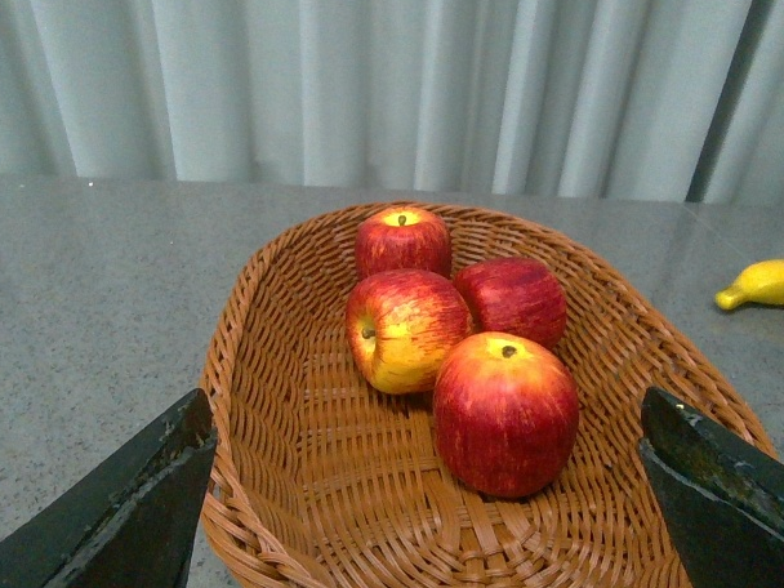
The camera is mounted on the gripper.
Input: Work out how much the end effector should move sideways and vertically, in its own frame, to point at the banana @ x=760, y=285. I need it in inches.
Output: Move the gripper 12.1in right and 5.4in down.
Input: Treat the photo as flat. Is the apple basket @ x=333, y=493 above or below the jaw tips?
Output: The apple basket @ x=333, y=493 appears below the jaw tips in the photo.
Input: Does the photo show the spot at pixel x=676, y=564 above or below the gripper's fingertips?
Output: In the photo, the spot at pixel x=676, y=564 is below the gripper's fingertips.
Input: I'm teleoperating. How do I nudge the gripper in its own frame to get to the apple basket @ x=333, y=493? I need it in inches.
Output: Go 1.1in left, 5.4in down and 3.3in forward.
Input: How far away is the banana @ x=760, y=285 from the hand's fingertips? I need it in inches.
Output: My estimate: 17.2in.
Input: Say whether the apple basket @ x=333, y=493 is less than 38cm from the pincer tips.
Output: yes
